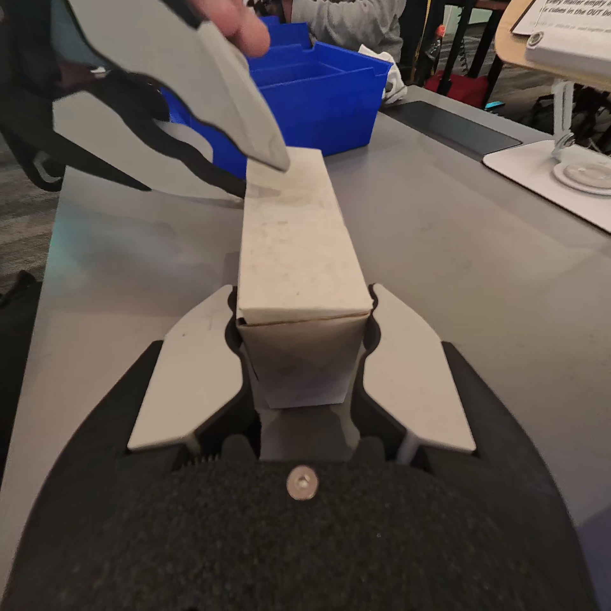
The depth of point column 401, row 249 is 27.5 centimeters.
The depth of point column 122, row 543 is 4.2 centimeters.
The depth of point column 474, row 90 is 197.1 centimeters.
